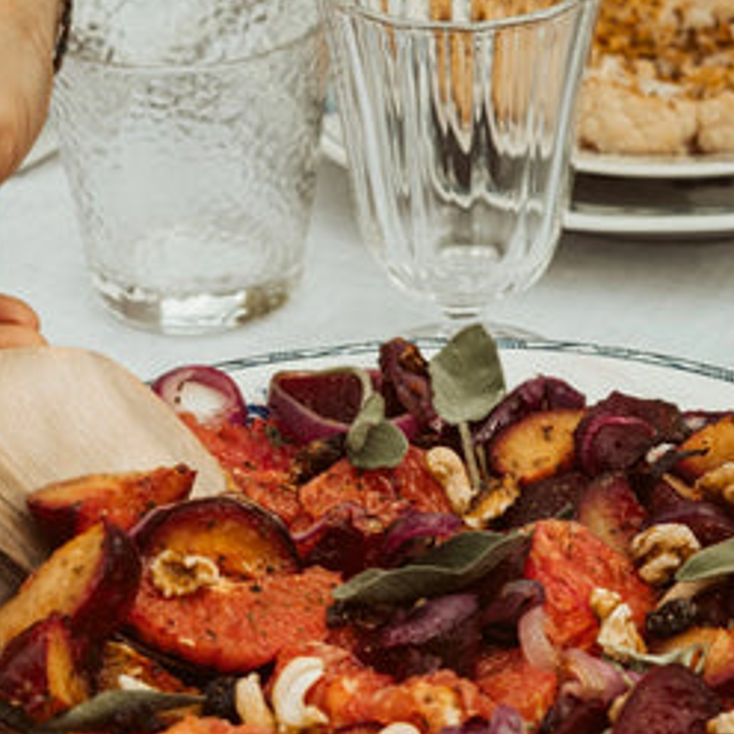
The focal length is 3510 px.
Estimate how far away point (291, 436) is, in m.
1.004
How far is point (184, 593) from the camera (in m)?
0.898
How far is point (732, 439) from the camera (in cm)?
96.0
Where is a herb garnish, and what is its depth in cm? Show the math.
Pixel: (433, 569)
Opposite edges: (338, 602), (525, 537)
Size in pixels = √((525 - 338)² + (602 - 537)²) = 198 px
Physical size ≈ 5.0 cm
Depth = focal length × physical size / size in pixels = 3510 × 5.0 / 198 = 88.6 cm
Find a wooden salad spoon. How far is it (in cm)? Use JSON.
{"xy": [19, 424], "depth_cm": 94.7}
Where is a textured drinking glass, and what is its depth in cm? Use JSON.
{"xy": [460, 96], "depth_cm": 104.2}
